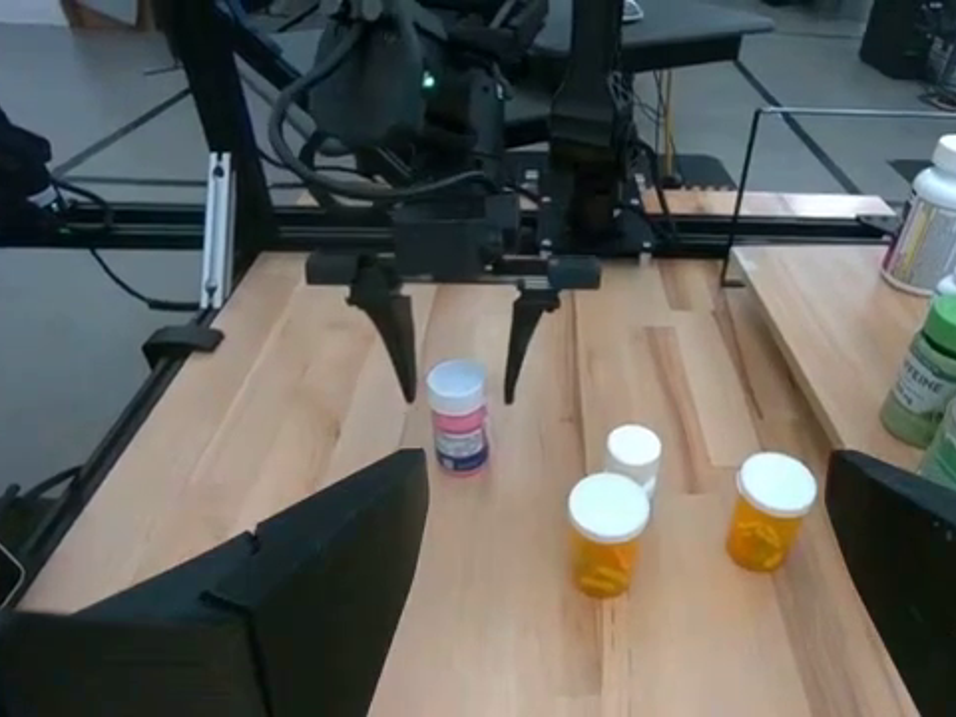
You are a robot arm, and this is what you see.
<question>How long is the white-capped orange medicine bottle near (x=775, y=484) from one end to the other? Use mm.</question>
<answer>73 mm.</answer>
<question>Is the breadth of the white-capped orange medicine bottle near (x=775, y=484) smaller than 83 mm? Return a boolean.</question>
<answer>True</answer>
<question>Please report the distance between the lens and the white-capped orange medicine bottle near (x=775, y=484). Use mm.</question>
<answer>382 mm.</answer>
